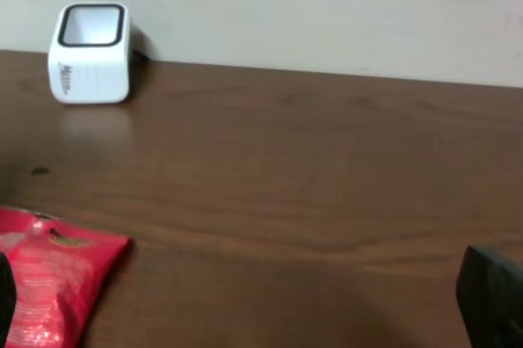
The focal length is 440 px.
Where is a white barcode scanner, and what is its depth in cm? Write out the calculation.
Pixel: (89, 53)
Opposite edges: (49, 53), (130, 53)
Span in pixels = 130 - 49 = 81 px
True span ≈ 8.6 cm
Distance from the camera = focal length × true span / span in pixels = 440 × 8.6 / 81 = 46.7 cm
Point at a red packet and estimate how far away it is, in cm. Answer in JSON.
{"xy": [61, 254], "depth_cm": 27.1}
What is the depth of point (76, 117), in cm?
48.2
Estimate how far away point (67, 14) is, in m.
0.525
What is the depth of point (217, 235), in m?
0.333
